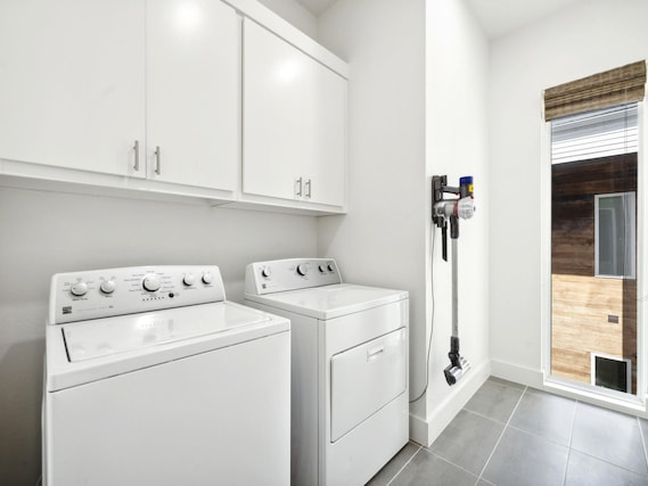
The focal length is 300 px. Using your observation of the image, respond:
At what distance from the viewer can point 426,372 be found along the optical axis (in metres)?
1.64

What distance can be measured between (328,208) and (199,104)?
0.91 meters

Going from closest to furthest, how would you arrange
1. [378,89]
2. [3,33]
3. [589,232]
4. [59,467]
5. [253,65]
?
[59,467]
[3,33]
[253,65]
[378,89]
[589,232]

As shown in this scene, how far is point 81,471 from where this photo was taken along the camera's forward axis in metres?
0.61

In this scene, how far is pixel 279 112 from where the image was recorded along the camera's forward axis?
1.54 metres

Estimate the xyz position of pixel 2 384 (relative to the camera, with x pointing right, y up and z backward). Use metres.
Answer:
(-1.18, -0.52, -1.03)

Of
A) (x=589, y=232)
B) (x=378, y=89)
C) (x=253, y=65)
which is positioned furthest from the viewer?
(x=589, y=232)

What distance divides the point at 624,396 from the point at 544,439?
33.6 inches

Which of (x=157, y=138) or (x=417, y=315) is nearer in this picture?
(x=157, y=138)

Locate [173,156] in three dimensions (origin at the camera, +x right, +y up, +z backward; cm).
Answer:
(-60, 34, -114)

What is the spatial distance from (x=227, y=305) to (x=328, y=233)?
3.30 feet

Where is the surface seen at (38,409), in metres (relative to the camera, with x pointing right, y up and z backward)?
(-1.11, -0.64, -1.09)

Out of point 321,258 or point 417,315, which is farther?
point 321,258

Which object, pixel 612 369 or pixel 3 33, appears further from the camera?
pixel 612 369

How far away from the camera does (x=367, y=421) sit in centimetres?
135

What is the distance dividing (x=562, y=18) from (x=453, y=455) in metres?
2.96

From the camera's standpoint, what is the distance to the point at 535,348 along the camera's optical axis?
2.32 m

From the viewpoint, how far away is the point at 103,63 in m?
0.97

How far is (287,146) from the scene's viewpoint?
62.3 inches

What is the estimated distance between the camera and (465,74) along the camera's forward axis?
2.10 meters

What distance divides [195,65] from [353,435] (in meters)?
1.69

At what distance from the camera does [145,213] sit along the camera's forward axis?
1.35 m

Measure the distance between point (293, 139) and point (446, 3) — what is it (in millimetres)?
1304
